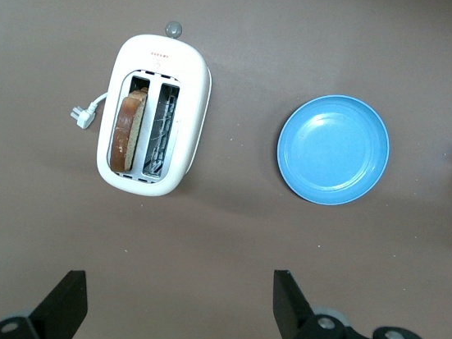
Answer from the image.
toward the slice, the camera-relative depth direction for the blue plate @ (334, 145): closer
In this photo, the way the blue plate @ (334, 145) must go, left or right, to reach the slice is left.
